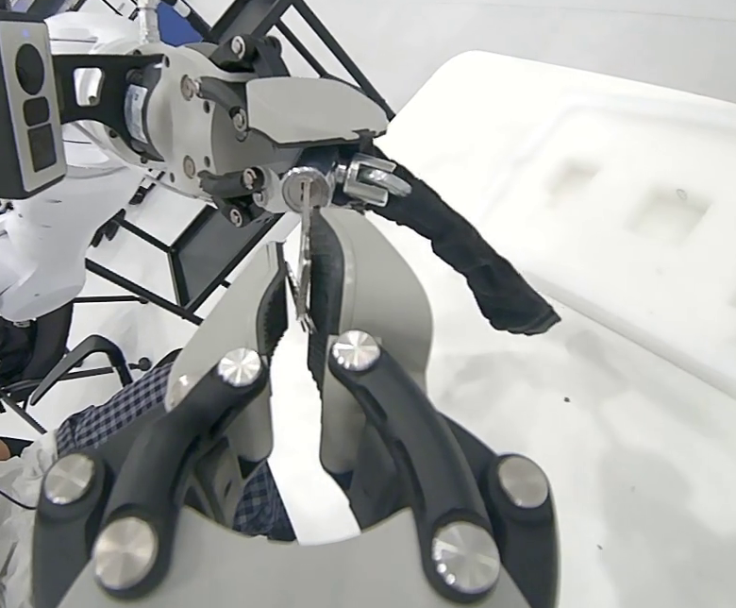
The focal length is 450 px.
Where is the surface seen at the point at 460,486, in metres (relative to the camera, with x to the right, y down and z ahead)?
(0.013, 0.026, 0.071)

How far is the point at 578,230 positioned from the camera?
0.42m

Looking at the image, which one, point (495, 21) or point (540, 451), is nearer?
point (540, 451)

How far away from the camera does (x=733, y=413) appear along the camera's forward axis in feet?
1.12

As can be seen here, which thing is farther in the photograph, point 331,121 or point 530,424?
point 530,424

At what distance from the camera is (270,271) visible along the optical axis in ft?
0.37

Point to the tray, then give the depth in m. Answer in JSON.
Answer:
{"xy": [671, 216], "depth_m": 0.383}

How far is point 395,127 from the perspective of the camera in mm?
683

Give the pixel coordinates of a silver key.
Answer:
[303,278]

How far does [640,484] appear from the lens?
360mm

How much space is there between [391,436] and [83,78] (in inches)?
9.57

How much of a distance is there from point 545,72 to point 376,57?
168.9 cm

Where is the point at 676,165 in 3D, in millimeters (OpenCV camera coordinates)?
(265, -119, 393)

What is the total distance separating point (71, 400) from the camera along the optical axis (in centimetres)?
209.6

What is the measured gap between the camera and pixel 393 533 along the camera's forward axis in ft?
0.22

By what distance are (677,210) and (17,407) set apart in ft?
7.72

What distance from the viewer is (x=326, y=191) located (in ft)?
0.53

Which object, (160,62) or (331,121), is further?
(160,62)

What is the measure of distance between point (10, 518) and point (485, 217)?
0.92m
